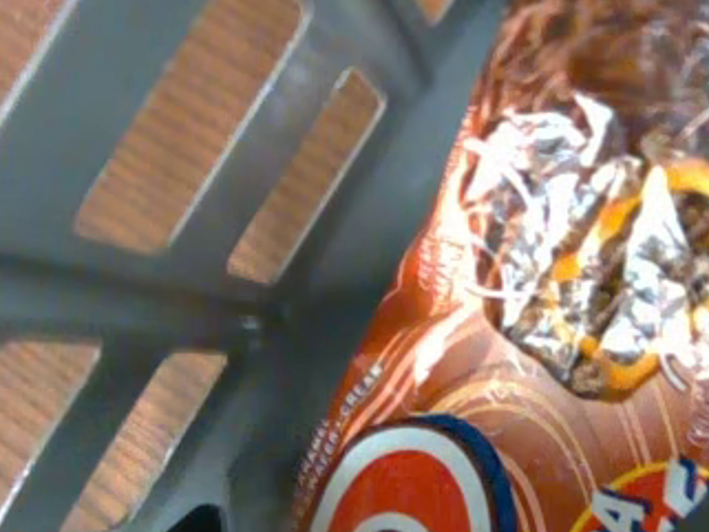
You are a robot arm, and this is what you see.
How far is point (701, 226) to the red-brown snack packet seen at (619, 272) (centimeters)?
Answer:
Approximately 1.1 centimeters
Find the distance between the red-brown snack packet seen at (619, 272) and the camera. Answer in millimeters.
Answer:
Approximately 81 millimeters
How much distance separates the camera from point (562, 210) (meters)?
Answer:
Approximately 0.085 meters
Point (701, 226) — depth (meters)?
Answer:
Approximately 0.080 meters
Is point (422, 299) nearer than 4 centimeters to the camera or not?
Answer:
No
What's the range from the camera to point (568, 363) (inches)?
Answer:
Approximately 3.0 inches
